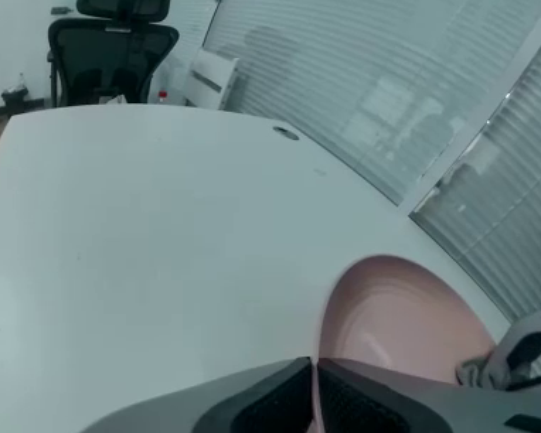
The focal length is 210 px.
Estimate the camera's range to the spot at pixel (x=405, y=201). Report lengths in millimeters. 408
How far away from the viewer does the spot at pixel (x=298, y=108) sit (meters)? 0.590
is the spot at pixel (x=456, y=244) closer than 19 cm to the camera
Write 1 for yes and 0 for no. 0
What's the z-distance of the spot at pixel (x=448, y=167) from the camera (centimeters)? 33.5
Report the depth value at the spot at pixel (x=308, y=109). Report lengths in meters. 0.568
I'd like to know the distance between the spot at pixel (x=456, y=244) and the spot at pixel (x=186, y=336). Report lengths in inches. 19.5
